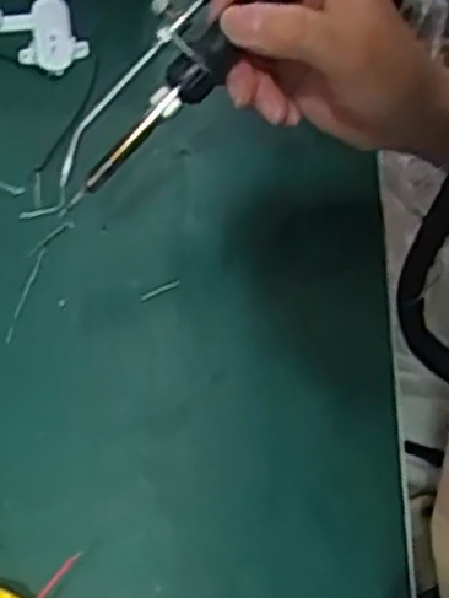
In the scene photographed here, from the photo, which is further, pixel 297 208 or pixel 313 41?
pixel 297 208

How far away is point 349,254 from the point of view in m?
0.456

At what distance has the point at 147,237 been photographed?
462mm

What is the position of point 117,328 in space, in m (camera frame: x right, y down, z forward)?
(-0.052, 0.014, 0.445)

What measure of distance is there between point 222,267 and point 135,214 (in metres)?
0.053

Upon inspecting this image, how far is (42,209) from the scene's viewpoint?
0.463m

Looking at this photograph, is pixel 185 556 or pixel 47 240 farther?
pixel 47 240

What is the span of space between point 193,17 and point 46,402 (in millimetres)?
182

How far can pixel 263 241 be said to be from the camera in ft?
1.509

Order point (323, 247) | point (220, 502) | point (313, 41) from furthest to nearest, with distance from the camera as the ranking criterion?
point (323, 247)
point (220, 502)
point (313, 41)

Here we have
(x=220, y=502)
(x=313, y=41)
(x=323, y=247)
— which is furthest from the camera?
(x=323, y=247)

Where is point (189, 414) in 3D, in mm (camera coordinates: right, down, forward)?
(-17, 54, 434)

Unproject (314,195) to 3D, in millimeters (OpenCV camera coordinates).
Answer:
(44, -51, 465)

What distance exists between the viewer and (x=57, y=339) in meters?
0.439

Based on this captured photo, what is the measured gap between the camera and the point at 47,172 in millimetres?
469

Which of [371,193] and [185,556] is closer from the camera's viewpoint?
[185,556]

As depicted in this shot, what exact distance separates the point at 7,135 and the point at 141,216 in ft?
0.278

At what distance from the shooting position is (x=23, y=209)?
0.464 metres

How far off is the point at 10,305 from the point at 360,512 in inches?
7.38

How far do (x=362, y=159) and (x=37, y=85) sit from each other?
0.176m

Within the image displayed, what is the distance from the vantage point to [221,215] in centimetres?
46.2

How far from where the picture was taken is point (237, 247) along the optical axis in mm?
459

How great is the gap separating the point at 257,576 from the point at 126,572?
5.6 centimetres
